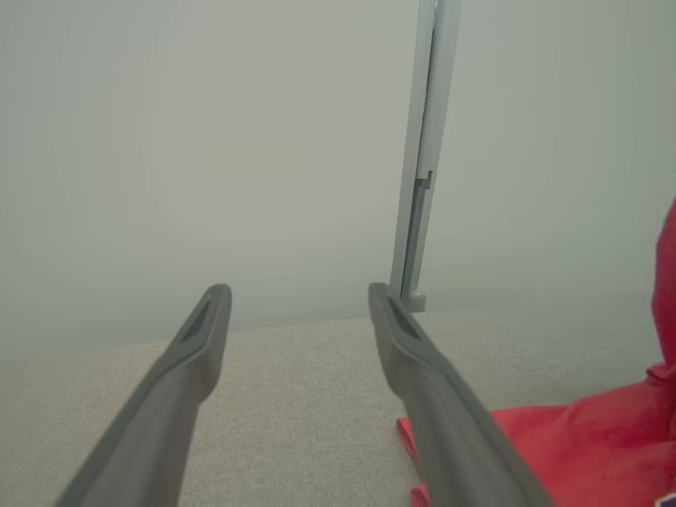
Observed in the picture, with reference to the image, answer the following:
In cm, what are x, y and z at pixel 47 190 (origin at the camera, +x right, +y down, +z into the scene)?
(-46.3, -10.3, 50.4)

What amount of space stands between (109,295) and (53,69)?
0.37 meters

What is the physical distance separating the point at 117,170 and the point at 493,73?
0.69 m

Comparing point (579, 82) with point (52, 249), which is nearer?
point (52, 249)

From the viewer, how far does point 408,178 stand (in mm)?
697

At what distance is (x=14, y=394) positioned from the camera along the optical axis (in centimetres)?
28.4

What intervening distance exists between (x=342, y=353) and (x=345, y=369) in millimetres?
28

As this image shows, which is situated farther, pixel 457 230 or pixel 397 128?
pixel 457 230

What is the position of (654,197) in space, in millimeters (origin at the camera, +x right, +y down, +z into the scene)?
(763, -135, 871)

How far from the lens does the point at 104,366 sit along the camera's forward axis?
0.33 m

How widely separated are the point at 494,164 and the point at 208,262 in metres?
0.60

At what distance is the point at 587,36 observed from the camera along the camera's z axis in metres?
0.69

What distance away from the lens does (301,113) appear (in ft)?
1.95

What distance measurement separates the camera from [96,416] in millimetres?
263

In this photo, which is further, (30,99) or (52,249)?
(52,249)

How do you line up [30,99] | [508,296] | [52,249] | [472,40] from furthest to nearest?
[508,296]
[472,40]
[52,249]
[30,99]

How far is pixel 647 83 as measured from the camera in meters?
0.75

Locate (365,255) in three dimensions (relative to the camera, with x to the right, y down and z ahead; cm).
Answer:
(5.7, 0.5, 71.9)

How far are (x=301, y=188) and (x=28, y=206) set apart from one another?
45.3cm

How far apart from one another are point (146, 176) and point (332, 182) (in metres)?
0.32

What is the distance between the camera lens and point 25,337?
558 mm

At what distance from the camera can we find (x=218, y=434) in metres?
0.25

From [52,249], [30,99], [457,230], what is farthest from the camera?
[457,230]
